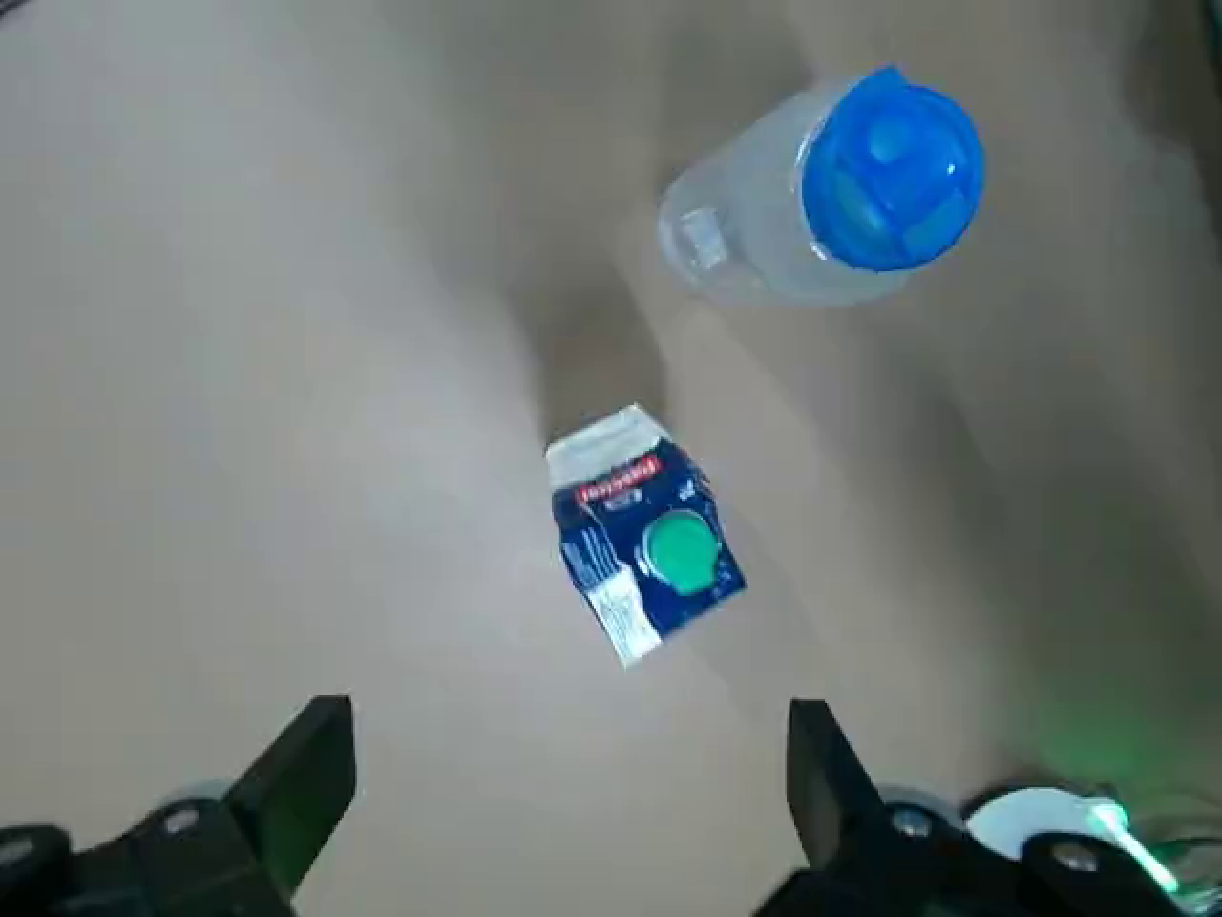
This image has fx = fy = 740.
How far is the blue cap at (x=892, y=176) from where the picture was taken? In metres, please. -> 0.253 m from the camera.
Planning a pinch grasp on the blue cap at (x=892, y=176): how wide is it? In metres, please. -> The blue cap at (x=892, y=176): about 0.064 m.
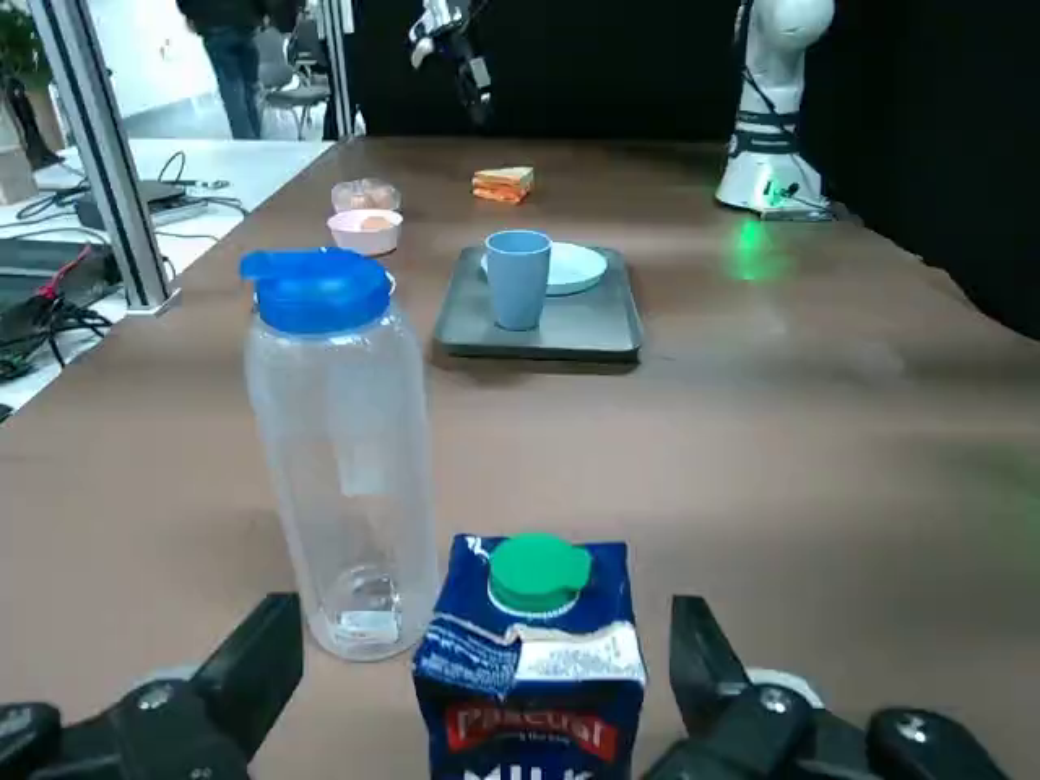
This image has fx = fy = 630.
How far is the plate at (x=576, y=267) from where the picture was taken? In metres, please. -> 0.899 m from the camera.
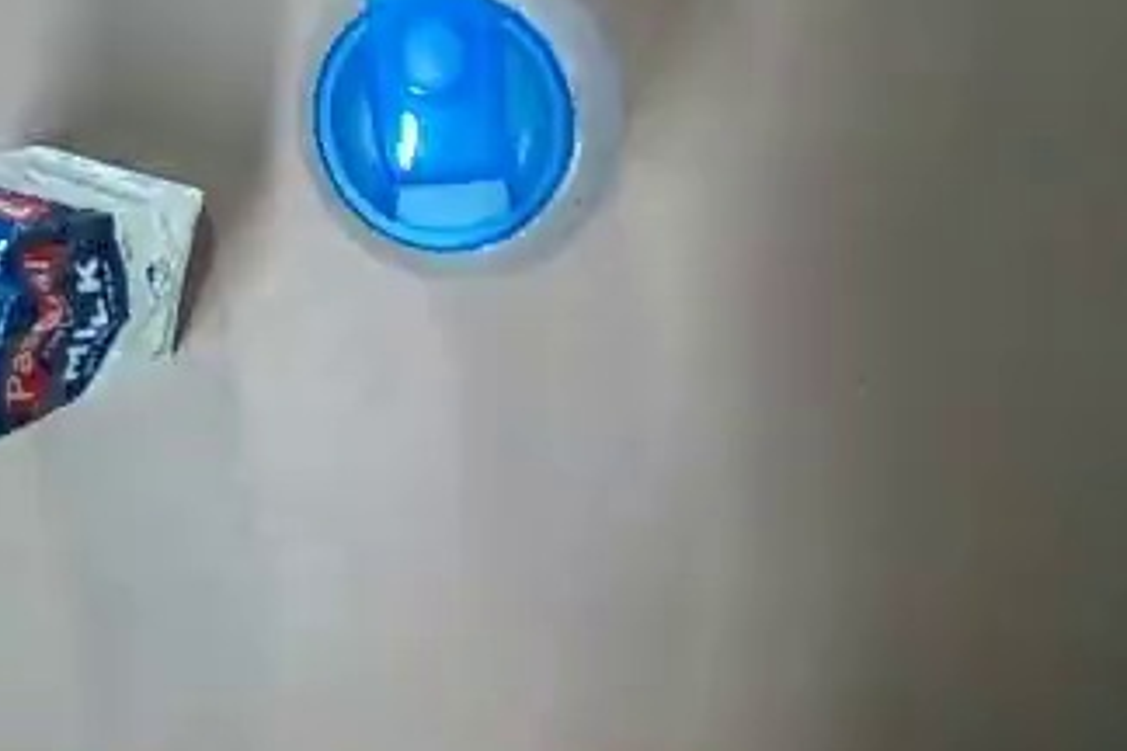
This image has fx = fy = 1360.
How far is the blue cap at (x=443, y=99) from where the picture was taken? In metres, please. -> 0.313 m from the camera.
